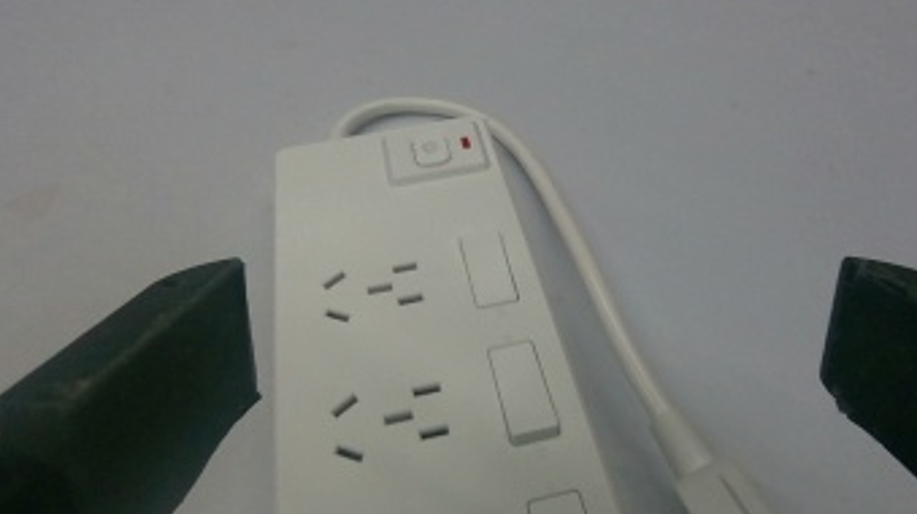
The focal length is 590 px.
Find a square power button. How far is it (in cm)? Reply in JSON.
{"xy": [436, 152], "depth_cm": 22.4}
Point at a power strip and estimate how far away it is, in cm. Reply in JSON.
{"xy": [439, 466], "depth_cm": 15.5}
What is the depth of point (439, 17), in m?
0.332
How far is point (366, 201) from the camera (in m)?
0.213
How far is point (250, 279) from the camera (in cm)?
22.4
